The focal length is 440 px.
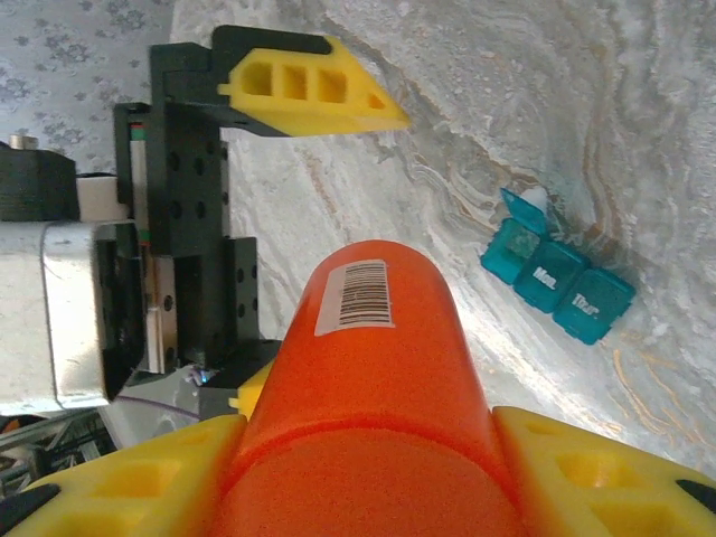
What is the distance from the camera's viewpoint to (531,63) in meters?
0.28

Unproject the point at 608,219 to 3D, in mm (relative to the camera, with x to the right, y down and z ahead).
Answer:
(148, -29, 258)

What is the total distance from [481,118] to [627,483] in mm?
275

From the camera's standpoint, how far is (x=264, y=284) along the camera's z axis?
501 millimetres

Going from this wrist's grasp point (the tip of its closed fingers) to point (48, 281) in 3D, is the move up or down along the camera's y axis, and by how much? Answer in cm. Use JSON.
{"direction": "up", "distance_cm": 3.3}

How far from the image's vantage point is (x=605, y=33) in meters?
0.25

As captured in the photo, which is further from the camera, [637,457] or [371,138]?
[371,138]

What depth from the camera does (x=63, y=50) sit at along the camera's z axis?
55.4 centimetres

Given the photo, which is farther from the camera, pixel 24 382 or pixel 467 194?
pixel 467 194

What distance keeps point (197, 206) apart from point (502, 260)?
0.19 meters

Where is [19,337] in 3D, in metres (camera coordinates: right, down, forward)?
(-0.075, 0.015, 0.095)

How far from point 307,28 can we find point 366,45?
78mm

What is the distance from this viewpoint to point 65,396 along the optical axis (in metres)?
0.10

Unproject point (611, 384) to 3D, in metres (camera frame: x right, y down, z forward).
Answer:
(0.156, 0.072, 0.269)

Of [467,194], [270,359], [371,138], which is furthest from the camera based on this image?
[371,138]

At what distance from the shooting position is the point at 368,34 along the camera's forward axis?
355 mm

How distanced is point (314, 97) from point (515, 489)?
12.6 centimetres

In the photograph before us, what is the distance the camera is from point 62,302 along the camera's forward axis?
0.314 ft

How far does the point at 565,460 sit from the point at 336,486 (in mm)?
37

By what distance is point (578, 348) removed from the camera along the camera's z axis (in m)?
0.28

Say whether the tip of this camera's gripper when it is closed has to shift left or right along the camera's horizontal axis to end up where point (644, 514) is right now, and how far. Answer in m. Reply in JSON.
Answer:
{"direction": "right", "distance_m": 0.037}

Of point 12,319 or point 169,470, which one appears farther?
point 12,319

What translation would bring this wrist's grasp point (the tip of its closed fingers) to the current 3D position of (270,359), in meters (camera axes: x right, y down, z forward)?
(-0.038, 0.002, 0.087)

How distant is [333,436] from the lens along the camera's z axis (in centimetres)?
6.7

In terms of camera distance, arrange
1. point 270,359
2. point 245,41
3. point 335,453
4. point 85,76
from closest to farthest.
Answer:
1. point 335,453
2. point 245,41
3. point 270,359
4. point 85,76

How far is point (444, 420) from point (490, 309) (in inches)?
10.16

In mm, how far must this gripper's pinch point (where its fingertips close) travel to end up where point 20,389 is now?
78
